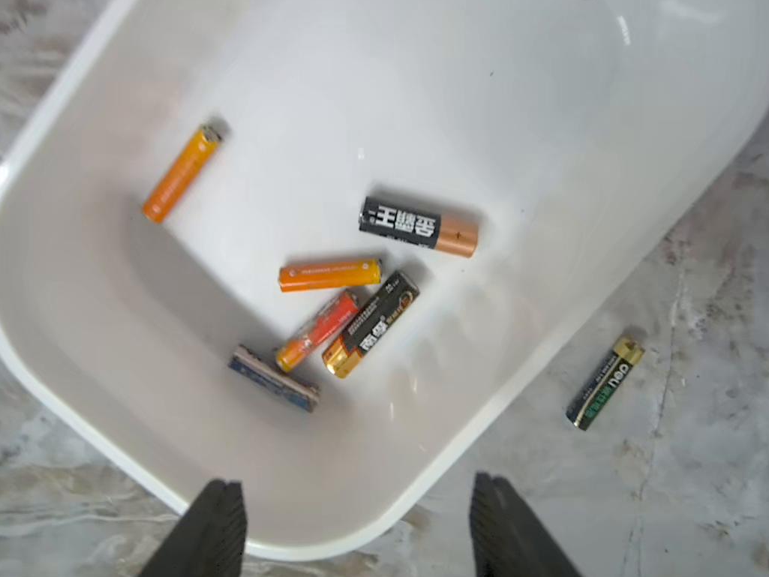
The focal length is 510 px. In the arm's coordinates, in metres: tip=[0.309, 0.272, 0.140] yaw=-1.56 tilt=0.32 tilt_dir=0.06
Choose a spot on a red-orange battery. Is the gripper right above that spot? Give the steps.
Red-orange battery: at (337, 311)
Spot straight below the gripper: (367, 301)
Error right in the image ≈ -0.013 m
Error up in the image ≈ -0.005 m
Image right, in the arm's axes = (cos(yaw), sin(yaw)) = (cos(-1.56), sin(-1.56)) = (0.011, -1.000)
Image up, in the arm's axes = (-sin(yaw), cos(yaw)) = (1.000, 0.011)
Move = error right × image right + error up × image up = -0.013 × (0.011, -1.000) + (-0.005) × (1.000, 0.011) = (-0.005, 0.013) m
New position = tip + move = (0.309, 0.272) + (-0.005, 0.013) = (0.304, 0.285) m
Distance to move = √((-0.005)² + 0.013²) = 0.014 m
Lined up (within 0.02 m)? 0.014 < 0.02, so yes
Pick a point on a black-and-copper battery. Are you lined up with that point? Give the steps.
Black-and-copper battery: at (397, 293)
Spot straight below the gripper: (367, 301)
Error right in the image ≈ 0.012 m
Error up in the image ≈ 0.004 m
Image right, in the arm's axes = (cos(yaw), sin(yaw)) = (cos(-1.56), sin(-1.56)) = (0.011, -1.000)
Image up, in the arm's axes = (-sin(yaw), cos(yaw)) = (1.000, 0.011)
Move = error right × image right + error up × image up = 0.012 × (0.011, -1.000) + 0.004 × (1.000, 0.011) = (0.004, -0.012) m
New position = tip + move = (0.309, 0.272) + (0.004, -0.012) = (0.313, 0.260) m
Distance to move = √(0.004² + (-0.012)²) = 0.013 m
Lined up (within 0.02 m)? 0.013 < 0.02, so yes
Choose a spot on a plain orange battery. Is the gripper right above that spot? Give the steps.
Plain orange battery: at (302, 277)
Spot straight below the gripper: (367, 301)
Error right in the image ≈ -0.028 m
Error up in the image ≈ 0.009 m
Image right, in the arm's axes = (cos(yaw), sin(yaw)) = (cos(-1.56), sin(-1.56)) = (0.011, -1.000)
Image up, in the arm's axes = (-sin(yaw), cos(yaw)) = (1.000, 0.011)
Move = error right × image right + error up × image up = -0.028 × (0.011, -1.000) + 0.009 × (1.000, 0.011) = (0.009, 0.028) m
New position = tip + move = (0.309, 0.272) + (0.009, 0.028) = (0.318, 0.300) m
Distance to move = √(0.009² + 0.028²) = 0.029 m
Lined up (within 0.02 m)? 0.029 ≥ 0.02, so no
